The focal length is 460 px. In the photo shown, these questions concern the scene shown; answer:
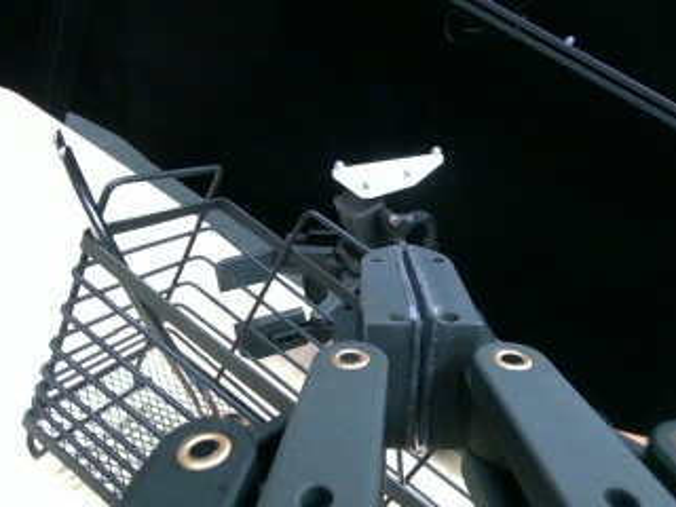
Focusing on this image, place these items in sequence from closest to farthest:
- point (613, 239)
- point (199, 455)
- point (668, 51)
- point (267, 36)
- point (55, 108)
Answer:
point (199, 455)
point (668, 51)
point (613, 239)
point (267, 36)
point (55, 108)

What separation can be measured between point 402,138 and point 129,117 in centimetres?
94.9

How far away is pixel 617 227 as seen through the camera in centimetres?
106.0

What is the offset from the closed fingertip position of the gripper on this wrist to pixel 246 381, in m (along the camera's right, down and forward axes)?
(-0.044, 0.032, 0.030)

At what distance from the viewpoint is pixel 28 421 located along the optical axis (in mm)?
196

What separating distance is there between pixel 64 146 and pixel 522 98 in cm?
109.2

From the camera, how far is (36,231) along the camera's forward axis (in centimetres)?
34.3

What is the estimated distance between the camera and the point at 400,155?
4.005ft

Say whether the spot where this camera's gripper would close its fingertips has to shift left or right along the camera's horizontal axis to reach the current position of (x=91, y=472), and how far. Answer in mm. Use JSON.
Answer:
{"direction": "left", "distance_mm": 118}

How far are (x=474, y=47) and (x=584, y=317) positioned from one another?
0.734 m

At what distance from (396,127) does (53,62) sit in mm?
1016

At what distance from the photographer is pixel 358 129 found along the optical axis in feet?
4.084

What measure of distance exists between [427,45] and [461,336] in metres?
1.159

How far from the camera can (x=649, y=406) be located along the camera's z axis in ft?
3.821

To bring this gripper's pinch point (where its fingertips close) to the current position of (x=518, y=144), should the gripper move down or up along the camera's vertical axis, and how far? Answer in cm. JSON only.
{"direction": "up", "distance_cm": 27.1}

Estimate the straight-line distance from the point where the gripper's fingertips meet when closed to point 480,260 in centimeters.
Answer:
117.1

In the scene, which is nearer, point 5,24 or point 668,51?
point 668,51

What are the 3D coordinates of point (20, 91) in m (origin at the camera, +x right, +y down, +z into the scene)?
(-0.947, -0.483, 1.408)

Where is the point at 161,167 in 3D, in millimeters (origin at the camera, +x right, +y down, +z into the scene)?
(-595, -290, 1582)

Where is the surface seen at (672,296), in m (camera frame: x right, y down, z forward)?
(0.811, 0.105, 1.062)

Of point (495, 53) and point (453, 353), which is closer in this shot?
point (453, 353)

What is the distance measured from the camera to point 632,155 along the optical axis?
0.995 m

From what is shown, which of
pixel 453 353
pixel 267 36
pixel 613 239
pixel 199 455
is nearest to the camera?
pixel 199 455

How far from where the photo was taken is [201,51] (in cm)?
136.5

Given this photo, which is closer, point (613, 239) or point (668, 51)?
point (668, 51)

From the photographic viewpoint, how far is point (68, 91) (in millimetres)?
1453

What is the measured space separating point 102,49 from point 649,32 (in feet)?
5.039
